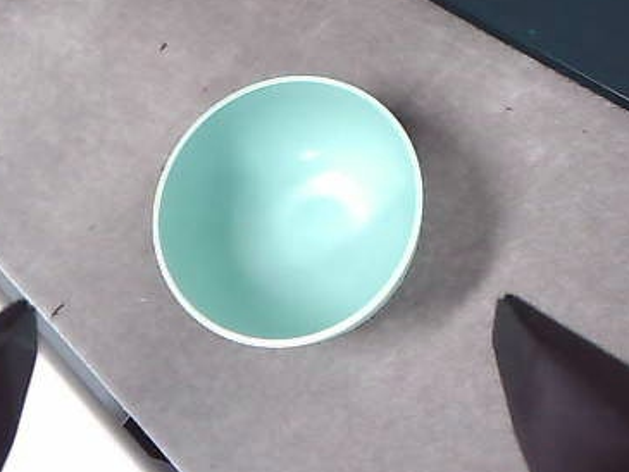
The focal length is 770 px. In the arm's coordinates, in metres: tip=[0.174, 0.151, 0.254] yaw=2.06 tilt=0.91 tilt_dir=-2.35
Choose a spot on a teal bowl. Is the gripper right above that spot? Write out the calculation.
Teal bowl: at (292, 190)
Where the gripper would land: (466, 465)
Offset right in the image ≈ -0.068 m
Offset up in the image ≈ 0.125 m
Image right, in the arm's axes = (cos(yaw), sin(yaw)) = (cos(2.06), sin(2.06)) = (-0.470, 0.883)
Image up, in the arm's axes = (-sin(yaw), cos(yaw)) = (-0.883, -0.470)
Move = offset right × image right + offset up × image up = -0.068 × (-0.470, 0.883) + 0.125 × (-0.883, -0.470) = (-0.078, -0.119) m
New position = tip + move = (0.174, 0.151) + (-0.078, -0.119) = (0.096, 0.032) m
Distance to move = √((-0.078)² + (-0.119)²) = 0.142 m
Lined up (within 0.02 m)? 0.142 ≥ 0.02, so no
